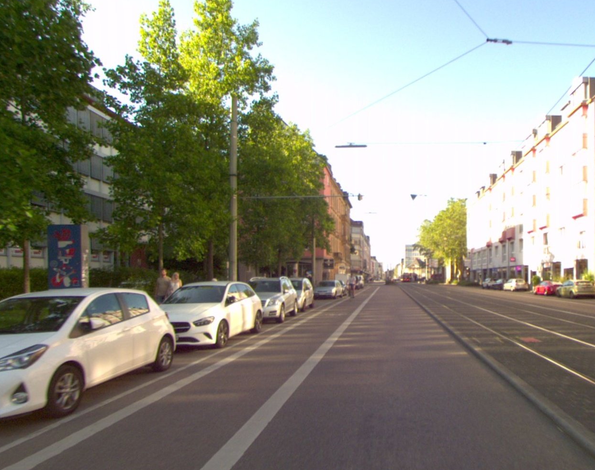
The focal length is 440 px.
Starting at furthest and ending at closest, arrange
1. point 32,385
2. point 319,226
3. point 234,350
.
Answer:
point 319,226
point 234,350
point 32,385

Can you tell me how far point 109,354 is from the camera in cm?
660

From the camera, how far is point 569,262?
35482 mm

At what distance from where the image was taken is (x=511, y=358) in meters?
9.89

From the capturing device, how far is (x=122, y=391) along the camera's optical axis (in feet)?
24.7

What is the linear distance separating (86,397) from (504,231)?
59.7 meters

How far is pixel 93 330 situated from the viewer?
6.70m

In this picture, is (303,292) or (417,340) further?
(303,292)

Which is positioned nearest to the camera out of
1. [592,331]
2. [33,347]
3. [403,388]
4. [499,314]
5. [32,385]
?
[32,385]

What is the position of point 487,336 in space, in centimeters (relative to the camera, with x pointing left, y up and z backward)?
(-675, -357, -1416)

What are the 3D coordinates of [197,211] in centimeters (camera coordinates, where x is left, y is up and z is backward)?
(387, 89, -1987)

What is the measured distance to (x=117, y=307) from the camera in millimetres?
7322

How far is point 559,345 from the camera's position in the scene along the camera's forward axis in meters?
11.4

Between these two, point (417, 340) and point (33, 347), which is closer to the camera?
point (33, 347)

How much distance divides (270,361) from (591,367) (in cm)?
707

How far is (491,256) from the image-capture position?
6529 cm

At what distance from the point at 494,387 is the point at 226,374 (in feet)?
16.3

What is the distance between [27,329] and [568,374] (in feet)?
31.4

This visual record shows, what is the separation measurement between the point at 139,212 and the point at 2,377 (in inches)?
661

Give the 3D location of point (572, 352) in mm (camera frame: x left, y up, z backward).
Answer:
(-7527, -3155, -10417)

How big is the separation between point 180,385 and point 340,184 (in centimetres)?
6835

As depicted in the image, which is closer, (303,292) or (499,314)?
(303,292)

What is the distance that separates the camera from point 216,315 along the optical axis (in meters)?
10.6
